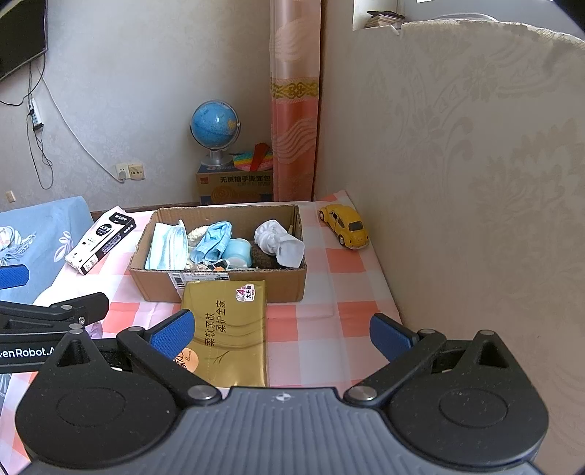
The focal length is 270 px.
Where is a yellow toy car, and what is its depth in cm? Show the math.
Location: (346, 225)
Edge pixels: (334, 233), (359, 214)
Size in the image = √((359 - 334)² + (233 - 214)²) = 31 px
True size ≈ 5.3 cm
Distance from the camera = focal length × true size / size in the image = 270 × 5.3 / 31 = 46.2 cm
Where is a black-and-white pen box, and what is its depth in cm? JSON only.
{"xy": [102, 240], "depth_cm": 42.9}
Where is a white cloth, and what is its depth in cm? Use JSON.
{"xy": [279, 240], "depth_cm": 34.1}
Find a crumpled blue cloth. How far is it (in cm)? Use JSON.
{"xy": [214, 239], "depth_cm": 37.7}
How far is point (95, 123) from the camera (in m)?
1.044
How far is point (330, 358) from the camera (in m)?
0.297
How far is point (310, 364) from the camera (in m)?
0.291
